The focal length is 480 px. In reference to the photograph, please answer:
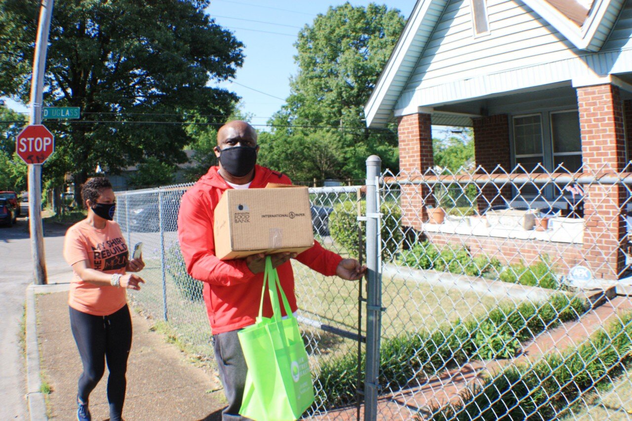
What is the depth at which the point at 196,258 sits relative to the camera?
224 centimetres

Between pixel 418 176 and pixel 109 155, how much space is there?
85.1ft

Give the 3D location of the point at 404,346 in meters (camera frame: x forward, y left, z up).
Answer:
(4.13, -0.76, -1.16)

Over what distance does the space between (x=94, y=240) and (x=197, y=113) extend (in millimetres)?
25321

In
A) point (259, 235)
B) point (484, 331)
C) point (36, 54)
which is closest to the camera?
point (259, 235)

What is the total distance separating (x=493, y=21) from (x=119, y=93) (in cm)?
2113

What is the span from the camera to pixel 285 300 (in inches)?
90.9

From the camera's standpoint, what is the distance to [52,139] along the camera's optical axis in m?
8.91

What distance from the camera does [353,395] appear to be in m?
3.74

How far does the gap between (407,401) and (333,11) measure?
1708 inches

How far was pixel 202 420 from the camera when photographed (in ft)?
12.2

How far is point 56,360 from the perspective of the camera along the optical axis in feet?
16.6

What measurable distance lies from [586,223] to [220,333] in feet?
6.45

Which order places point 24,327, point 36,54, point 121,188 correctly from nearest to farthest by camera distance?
point 24,327 < point 36,54 < point 121,188

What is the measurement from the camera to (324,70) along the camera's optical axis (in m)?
42.0

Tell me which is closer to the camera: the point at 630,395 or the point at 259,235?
the point at 259,235

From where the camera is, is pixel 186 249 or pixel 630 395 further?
pixel 630 395

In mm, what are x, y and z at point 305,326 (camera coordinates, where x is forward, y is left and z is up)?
(5664, 124, -1365)

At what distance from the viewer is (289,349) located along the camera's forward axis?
2182 mm

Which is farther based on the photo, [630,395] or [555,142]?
[555,142]

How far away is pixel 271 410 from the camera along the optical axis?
2098 mm

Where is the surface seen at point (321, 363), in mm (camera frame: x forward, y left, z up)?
(4078, -44, -1287)

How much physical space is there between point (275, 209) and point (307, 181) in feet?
107
